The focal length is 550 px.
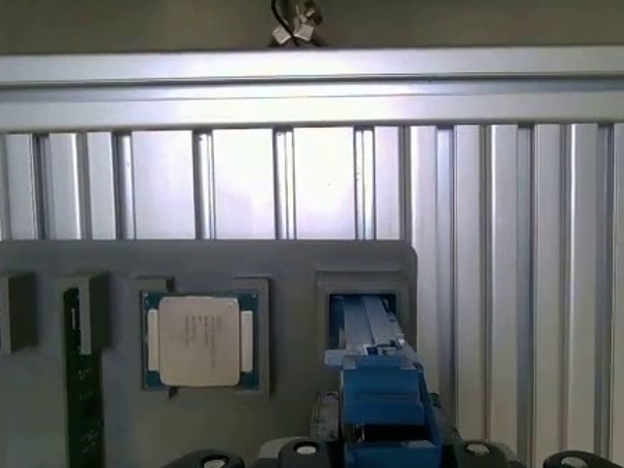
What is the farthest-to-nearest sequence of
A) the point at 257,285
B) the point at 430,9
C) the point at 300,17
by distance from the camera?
the point at 430,9
the point at 300,17
the point at 257,285

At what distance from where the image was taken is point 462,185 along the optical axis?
267 millimetres

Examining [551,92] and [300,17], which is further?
[300,17]

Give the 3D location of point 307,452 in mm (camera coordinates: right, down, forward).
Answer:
(-1, 43, 108)

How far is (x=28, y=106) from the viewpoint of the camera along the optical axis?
271 millimetres

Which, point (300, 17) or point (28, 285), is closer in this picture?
point (28, 285)

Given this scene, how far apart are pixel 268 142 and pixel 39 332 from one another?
14.3 cm

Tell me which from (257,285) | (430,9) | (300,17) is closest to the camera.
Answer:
(257,285)

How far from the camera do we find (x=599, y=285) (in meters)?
0.267

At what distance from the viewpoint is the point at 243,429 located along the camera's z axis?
0.881ft

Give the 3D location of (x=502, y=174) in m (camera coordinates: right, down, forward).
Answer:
(0.094, -0.030, 0.267)

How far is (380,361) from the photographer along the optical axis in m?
0.132

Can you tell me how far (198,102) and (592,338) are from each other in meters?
0.229

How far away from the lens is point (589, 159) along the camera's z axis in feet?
0.869

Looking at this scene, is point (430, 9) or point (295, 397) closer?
point (295, 397)

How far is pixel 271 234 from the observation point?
0.884 feet

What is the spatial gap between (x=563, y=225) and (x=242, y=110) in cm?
16.8

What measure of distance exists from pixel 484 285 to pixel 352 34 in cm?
91.7

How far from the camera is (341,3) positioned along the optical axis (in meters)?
1.081

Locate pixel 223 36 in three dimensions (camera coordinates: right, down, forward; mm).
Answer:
(-176, -392, 1100)

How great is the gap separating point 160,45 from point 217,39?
0.115 metres

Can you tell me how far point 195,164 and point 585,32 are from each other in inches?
41.86

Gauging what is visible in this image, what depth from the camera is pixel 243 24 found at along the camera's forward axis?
1.096 m
